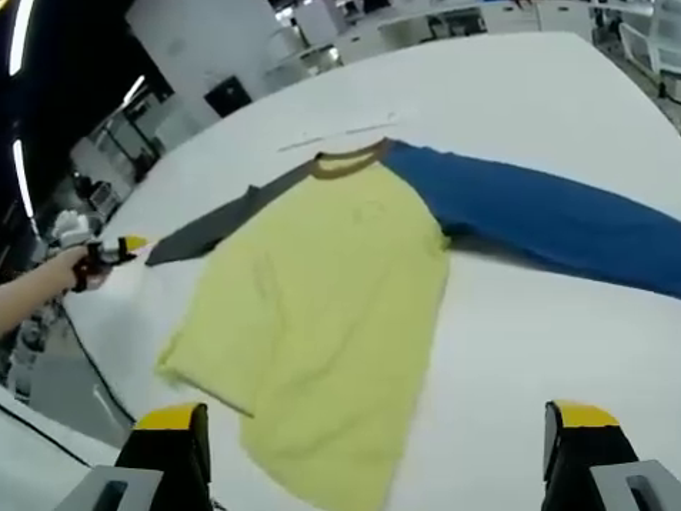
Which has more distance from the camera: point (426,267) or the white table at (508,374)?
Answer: point (426,267)
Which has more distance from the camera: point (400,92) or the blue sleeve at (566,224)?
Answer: point (400,92)
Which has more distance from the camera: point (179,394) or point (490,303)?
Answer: point (179,394)
